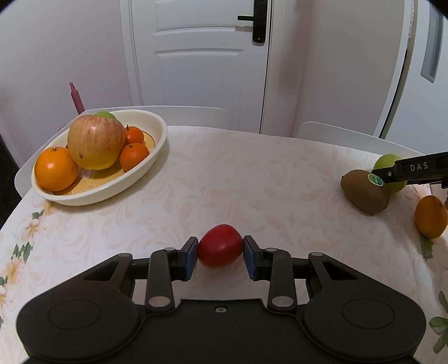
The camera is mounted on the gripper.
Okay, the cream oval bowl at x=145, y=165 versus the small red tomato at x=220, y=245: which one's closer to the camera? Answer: the small red tomato
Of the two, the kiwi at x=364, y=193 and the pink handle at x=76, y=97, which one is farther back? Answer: the pink handle
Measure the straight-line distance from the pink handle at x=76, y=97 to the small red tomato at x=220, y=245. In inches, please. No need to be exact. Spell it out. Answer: twenty inches
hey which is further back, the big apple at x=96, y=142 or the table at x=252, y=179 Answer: the table
